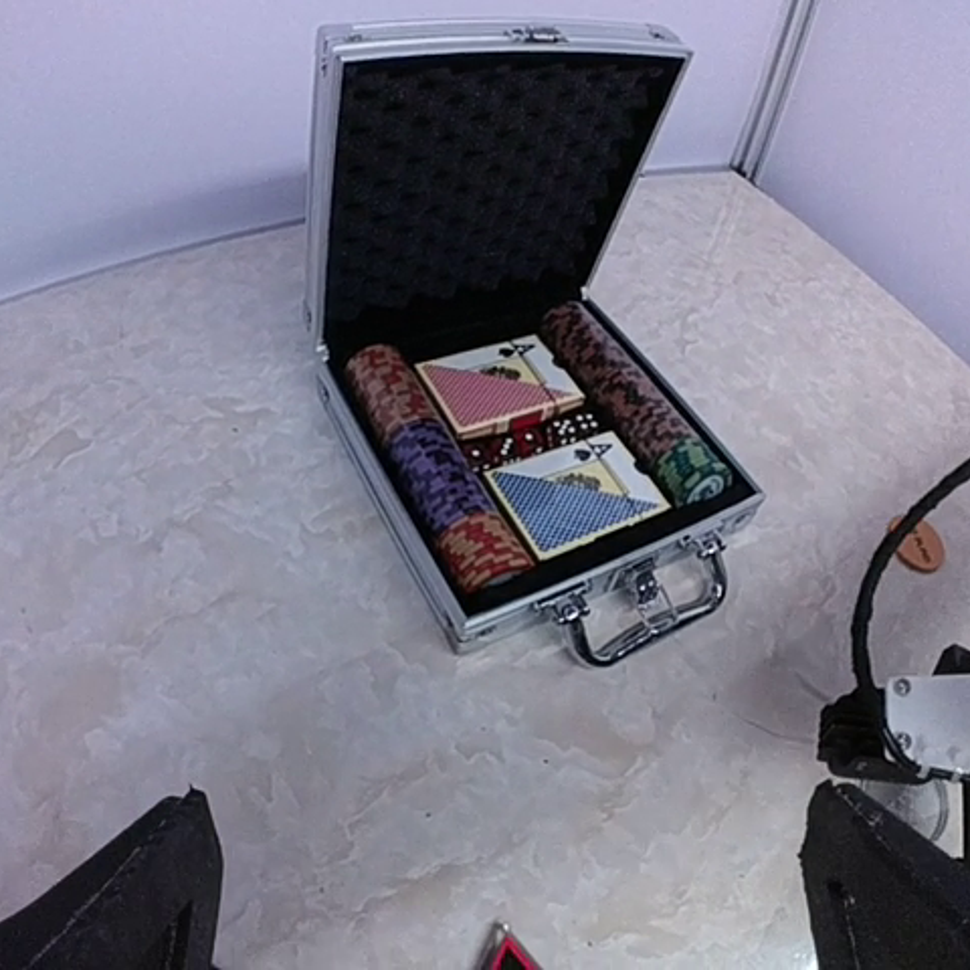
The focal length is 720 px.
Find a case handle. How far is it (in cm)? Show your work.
Pixel: (661, 617)
Edges: (631, 569), (662, 636)
Size in the image = √((662 - 631)² + (636 - 569)²) = 74 px
Real size ≈ 4.0 cm
Depth = focal length × real size / size in the image = 720 × 4.0 / 74 = 38.9 cm
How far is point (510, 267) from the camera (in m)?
0.470
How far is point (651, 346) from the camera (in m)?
0.537
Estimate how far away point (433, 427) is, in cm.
39.3
